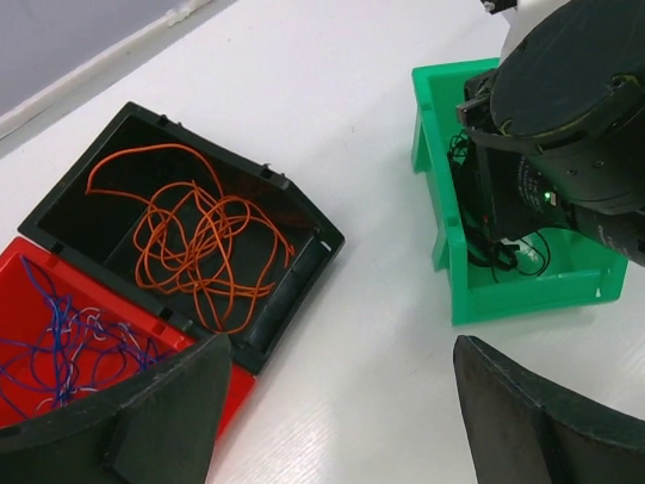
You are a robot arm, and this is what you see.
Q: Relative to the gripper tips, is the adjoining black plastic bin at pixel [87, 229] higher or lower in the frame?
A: higher
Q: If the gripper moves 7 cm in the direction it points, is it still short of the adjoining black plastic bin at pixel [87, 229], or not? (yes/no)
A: yes
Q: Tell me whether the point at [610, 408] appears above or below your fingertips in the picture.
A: below
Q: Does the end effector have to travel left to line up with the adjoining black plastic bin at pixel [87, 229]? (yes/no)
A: yes
